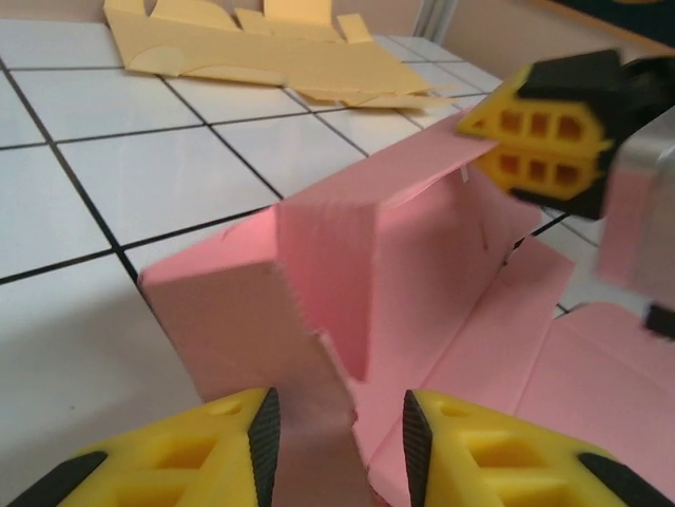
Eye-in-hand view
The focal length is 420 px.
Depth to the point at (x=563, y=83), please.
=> 0.151 meters
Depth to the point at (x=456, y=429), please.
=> 0.071 meters
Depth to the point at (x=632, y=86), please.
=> 0.144 meters
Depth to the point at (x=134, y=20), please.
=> 0.397 meters
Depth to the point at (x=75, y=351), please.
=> 0.156 meters
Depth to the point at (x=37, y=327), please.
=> 0.158 meters
